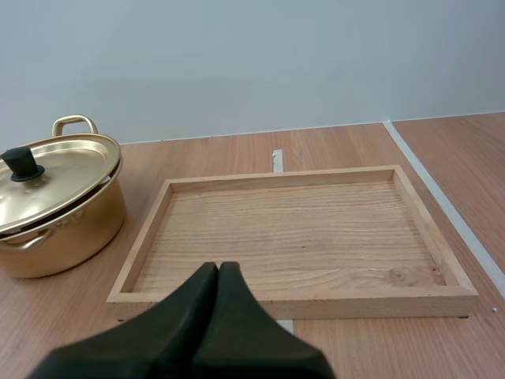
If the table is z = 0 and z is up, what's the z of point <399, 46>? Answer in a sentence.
Its height is 10.5 cm.
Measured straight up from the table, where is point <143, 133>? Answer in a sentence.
Its height is 1.6 cm.
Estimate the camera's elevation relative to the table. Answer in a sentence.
It's 21.3 cm up.
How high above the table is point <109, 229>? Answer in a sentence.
Its height is 1.5 cm.
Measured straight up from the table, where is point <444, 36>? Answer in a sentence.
Its height is 11.1 cm.
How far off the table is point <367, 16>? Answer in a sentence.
It's 14.3 cm up.
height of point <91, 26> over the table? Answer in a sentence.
Its height is 17.0 cm.
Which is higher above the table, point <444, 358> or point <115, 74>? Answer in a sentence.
Point <115, 74> is higher.
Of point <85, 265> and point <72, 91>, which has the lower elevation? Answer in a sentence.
Point <85, 265> is lower.
